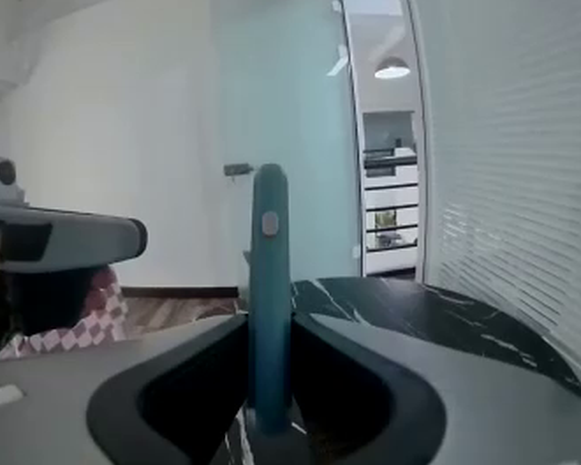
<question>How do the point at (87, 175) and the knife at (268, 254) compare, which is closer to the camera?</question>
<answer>the knife at (268, 254)</answer>
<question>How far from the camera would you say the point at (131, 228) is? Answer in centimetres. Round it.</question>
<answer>~14 centimetres</answer>
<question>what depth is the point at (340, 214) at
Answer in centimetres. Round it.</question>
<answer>~182 centimetres</answer>
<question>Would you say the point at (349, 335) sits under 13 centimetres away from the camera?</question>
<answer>yes</answer>
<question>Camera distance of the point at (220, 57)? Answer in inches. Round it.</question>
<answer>~59 inches</answer>
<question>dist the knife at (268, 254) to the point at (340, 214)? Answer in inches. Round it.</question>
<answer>~69 inches</answer>
